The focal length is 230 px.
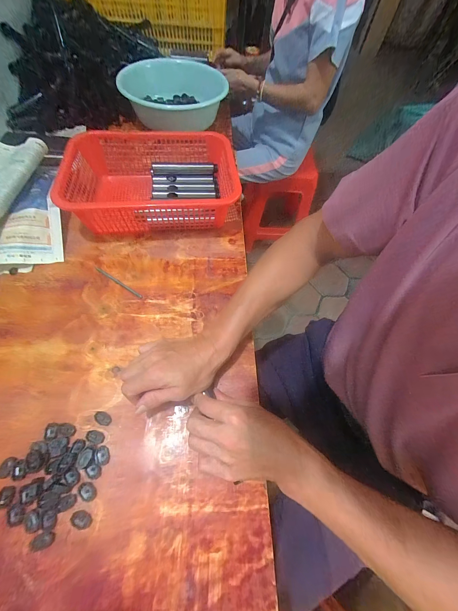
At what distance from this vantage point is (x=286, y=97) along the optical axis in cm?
72.4

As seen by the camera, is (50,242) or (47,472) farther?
(50,242)

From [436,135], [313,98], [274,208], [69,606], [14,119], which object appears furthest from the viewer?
[274,208]

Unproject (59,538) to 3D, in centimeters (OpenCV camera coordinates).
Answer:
(-19.0, 26.1, 26.1)

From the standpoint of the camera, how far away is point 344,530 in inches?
9.36

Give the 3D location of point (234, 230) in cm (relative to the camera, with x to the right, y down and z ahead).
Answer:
(1.2, -16.7, 51.9)

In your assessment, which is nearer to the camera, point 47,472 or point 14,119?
point 47,472

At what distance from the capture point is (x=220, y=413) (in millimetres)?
274

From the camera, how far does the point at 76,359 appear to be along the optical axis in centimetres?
36.0

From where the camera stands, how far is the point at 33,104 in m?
0.658

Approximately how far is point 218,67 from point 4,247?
2.765 ft

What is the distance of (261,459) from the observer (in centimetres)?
25.9

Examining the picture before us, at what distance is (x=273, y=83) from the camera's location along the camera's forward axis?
28.89 inches

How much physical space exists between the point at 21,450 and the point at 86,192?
0.528 metres

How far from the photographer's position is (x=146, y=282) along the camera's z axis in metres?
0.435

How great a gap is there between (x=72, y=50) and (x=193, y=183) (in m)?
0.571

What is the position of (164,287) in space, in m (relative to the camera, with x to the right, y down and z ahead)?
(-0.120, -0.034, 0.434)

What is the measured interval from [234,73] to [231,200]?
571 mm

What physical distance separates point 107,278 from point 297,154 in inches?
33.66

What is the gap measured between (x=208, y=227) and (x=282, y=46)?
0.586m

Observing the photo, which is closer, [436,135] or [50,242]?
[436,135]

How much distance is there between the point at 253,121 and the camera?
34.21 inches

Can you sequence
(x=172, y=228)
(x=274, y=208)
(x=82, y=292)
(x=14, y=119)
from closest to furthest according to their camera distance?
(x=82, y=292)
(x=172, y=228)
(x=14, y=119)
(x=274, y=208)
